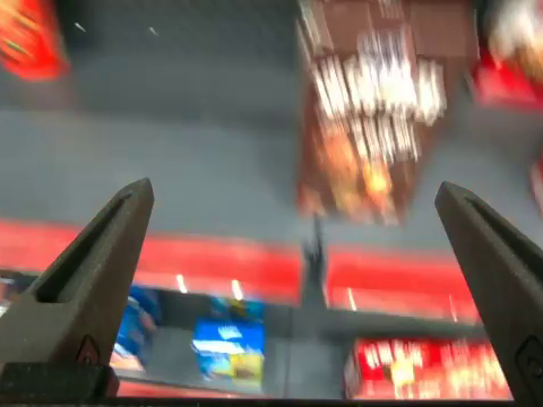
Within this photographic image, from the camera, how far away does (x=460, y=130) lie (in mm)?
428

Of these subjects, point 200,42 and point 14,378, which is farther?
point 200,42

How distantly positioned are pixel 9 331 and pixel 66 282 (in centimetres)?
1.5

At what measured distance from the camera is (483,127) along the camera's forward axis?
0.435 metres

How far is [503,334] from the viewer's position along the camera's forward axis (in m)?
0.089

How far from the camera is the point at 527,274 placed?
8.5 cm

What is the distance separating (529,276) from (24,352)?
0.104 meters

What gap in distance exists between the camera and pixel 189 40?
0.499 m

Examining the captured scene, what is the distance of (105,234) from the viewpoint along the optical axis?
95 millimetres

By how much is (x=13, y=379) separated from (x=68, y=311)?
15 millimetres

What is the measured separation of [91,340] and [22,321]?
0.047 ft

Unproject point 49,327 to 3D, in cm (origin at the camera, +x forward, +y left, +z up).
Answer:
(7.0, 4.2, -2.3)

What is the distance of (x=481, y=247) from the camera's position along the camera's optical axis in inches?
3.85

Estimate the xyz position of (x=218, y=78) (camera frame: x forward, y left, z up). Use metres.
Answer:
(0.481, 0.069, 0.161)

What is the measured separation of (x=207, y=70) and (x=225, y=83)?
0.111 ft

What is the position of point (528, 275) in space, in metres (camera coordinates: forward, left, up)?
(0.085, -0.058, -0.016)

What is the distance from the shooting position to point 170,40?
50.2 cm

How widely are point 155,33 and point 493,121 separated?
1.460 feet

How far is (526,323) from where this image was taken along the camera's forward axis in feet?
0.264
